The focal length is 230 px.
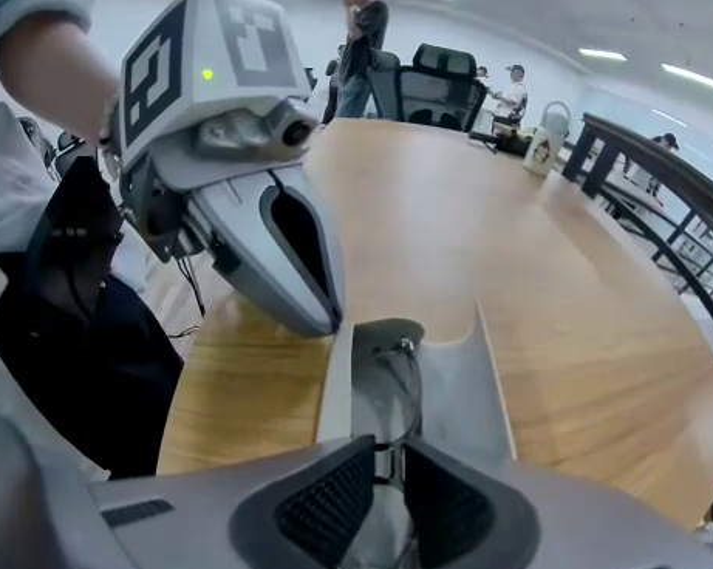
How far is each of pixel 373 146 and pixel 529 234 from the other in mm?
415

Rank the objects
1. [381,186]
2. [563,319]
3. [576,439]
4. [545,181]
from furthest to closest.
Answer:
[545,181]
[381,186]
[563,319]
[576,439]

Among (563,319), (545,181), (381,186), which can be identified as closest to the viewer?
(563,319)

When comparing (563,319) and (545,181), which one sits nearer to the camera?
(563,319)

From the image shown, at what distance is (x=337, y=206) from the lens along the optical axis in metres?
0.30

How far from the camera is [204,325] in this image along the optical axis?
171 mm

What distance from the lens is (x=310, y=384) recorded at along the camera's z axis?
13.8cm

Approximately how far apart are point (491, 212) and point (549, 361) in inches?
9.91

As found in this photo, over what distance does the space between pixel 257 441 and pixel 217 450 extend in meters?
0.03

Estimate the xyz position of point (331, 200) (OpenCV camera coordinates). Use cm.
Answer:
(-3.5, -11.6, 31.8)

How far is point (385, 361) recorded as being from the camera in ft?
0.48

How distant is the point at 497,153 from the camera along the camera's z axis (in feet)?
2.11

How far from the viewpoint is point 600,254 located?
0.895 ft

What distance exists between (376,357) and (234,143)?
14.7 centimetres

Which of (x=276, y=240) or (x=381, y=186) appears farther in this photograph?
(x=381, y=186)

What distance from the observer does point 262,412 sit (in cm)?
12.5

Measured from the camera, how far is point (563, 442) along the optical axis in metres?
0.10

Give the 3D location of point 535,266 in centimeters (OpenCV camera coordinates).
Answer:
(21.2, -2.8, 23.1)

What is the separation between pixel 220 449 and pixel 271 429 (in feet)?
0.11

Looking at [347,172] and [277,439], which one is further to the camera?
[347,172]

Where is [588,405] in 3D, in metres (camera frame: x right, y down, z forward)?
(0.183, 0.091, 0.113)

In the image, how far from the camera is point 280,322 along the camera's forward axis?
13.6 centimetres

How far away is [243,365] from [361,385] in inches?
3.20
